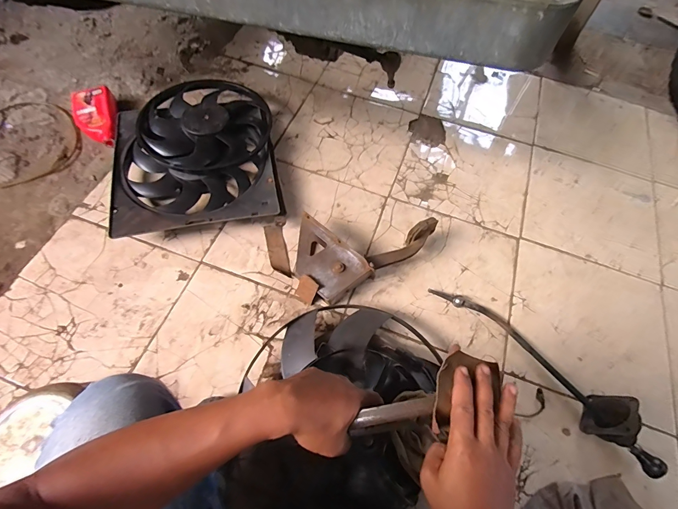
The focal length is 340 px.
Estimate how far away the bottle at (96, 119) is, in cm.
103.3
